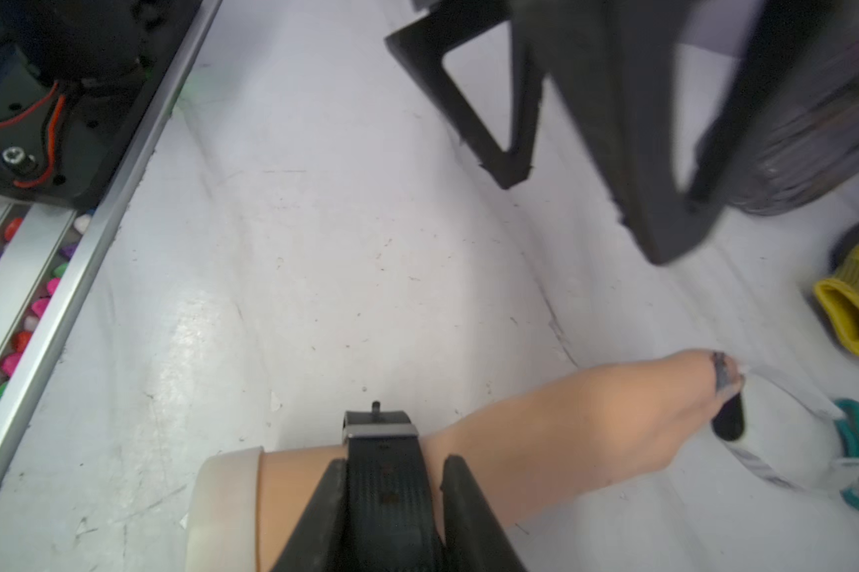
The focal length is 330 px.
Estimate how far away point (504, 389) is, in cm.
19.7
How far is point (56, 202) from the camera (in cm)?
18.2
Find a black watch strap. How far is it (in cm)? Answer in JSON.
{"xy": [390, 535], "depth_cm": 6.7}
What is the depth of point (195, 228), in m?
0.195
